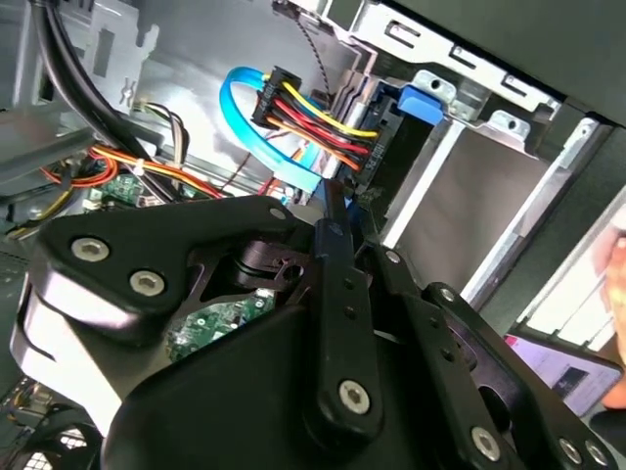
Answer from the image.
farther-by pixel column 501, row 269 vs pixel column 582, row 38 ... 0.039 metres
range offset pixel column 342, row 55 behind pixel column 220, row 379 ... 0.222 metres
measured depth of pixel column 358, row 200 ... 0.155 metres
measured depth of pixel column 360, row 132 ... 0.153 metres
